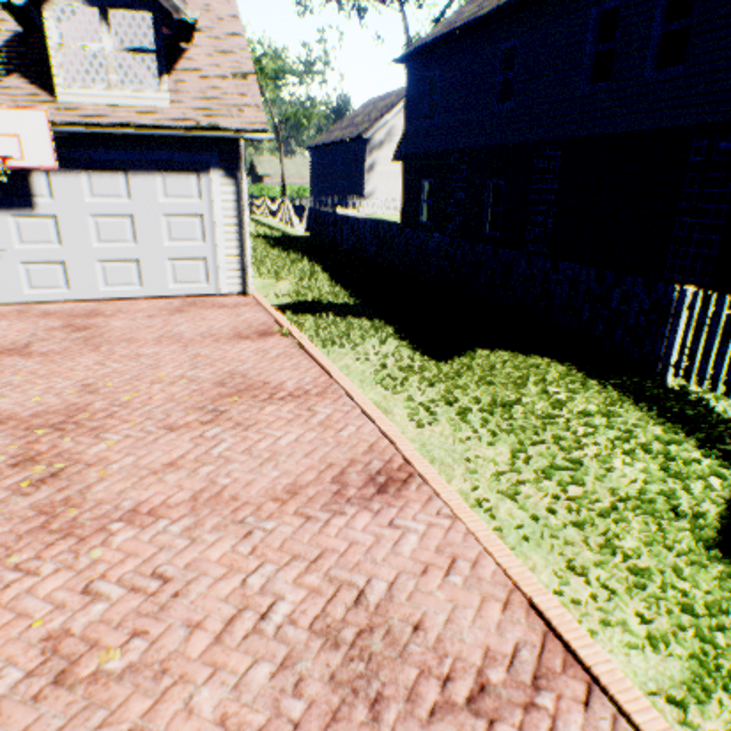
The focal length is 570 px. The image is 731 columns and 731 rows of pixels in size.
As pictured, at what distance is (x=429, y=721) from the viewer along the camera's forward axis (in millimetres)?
3207

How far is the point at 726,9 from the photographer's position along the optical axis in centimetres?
1054

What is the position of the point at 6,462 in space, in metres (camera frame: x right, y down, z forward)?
(-3.73, 1.03, 5.75)

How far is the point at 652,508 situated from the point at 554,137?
12.2m

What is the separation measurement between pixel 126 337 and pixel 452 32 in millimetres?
14903

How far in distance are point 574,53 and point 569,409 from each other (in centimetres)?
1082

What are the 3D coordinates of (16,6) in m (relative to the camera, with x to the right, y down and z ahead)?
(-6.30, -6.42, 10.82)

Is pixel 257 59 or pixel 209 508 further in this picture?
pixel 257 59

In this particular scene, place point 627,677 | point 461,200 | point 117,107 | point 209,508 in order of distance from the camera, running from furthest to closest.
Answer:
point 461,200, point 117,107, point 209,508, point 627,677

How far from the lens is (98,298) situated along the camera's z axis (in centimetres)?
1275

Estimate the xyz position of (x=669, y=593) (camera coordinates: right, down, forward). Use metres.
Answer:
(2.41, 1.82, 4.37)

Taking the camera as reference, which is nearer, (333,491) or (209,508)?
(209,508)

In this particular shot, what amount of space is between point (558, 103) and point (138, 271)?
36.1ft

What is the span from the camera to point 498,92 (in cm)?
1748

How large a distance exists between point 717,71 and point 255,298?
389 inches

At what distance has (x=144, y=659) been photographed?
351cm

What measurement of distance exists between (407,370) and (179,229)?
282 inches

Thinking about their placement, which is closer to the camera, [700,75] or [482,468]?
[482,468]

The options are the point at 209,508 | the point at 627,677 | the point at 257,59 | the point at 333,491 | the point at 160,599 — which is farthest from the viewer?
the point at 257,59

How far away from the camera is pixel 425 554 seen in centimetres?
460

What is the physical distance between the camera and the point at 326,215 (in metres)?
24.7

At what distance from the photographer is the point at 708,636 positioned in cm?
392

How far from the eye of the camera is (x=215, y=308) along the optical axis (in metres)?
12.4
